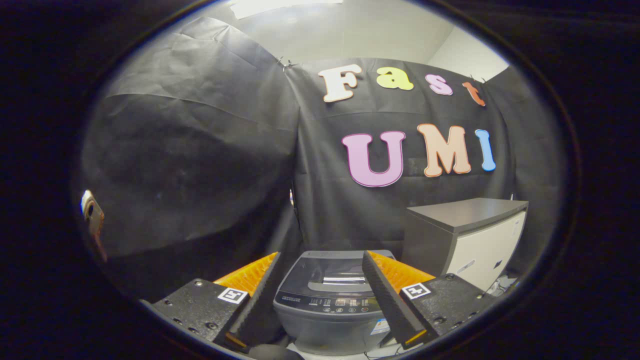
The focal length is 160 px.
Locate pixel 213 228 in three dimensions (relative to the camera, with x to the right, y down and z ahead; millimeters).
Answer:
(-240, 105, 285)

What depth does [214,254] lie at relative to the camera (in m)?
0.279

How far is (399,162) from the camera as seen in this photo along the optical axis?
46.2cm

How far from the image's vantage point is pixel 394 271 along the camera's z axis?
0.328 feet

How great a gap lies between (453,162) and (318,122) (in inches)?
18.59

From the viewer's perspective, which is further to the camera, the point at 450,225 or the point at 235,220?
the point at 235,220

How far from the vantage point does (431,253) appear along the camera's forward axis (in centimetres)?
25.8

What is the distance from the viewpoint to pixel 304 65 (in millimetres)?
473

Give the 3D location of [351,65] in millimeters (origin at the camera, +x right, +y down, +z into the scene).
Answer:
(101, -520, 445)

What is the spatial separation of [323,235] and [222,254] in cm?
33.2

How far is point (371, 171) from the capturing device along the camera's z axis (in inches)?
19.26

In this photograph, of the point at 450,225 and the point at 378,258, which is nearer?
the point at 378,258

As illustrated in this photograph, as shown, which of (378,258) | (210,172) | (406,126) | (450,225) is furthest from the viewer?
(406,126)

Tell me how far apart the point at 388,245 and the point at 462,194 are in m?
0.328

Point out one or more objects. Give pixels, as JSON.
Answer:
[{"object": "grey-topped cabinet", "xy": [470, 240]}, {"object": "washing machine", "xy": [330, 310]}]

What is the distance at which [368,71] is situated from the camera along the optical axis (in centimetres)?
44.1

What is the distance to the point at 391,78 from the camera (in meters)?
0.429

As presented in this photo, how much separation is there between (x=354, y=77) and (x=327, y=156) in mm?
350
